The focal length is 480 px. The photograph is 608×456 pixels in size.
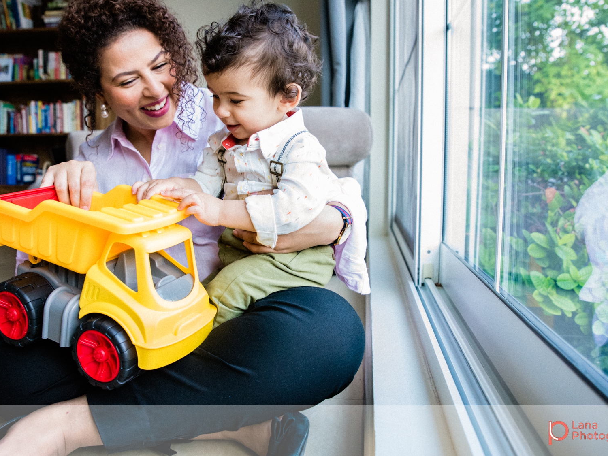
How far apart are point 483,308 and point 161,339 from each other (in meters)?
0.53

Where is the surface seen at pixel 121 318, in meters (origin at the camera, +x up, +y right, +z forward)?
(-0.12, -0.25, 0.65)

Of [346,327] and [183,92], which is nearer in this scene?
[346,327]

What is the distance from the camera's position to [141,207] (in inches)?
27.7

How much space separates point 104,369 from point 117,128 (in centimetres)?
66

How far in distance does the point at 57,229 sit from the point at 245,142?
0.38m

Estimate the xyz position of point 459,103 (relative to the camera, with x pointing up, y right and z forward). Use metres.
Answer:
(0.31, 0.38, 1.20)

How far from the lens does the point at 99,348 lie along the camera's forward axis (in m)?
0.67

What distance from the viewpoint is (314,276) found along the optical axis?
35.7 inches

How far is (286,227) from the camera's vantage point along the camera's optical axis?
2.70ft

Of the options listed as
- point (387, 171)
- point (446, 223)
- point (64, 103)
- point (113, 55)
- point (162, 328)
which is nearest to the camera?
point (162, 328)

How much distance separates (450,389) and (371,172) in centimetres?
201

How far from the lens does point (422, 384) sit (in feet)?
2.61

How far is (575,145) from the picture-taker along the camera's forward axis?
573 mm

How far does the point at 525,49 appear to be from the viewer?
741 millimetres

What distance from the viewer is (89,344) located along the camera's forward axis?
68cm

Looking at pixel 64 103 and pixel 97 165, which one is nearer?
pixel 97 165

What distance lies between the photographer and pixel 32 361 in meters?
0.79

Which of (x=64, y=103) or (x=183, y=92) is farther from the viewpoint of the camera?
(x=64, y=103)

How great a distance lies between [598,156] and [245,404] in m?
0.56

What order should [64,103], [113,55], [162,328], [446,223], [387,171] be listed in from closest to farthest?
[162,328] → [113,55] → [446,223] → [387,171] → [64,103]

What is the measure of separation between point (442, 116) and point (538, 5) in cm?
62

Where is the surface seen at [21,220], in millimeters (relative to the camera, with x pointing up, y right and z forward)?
(11, -461, 761)
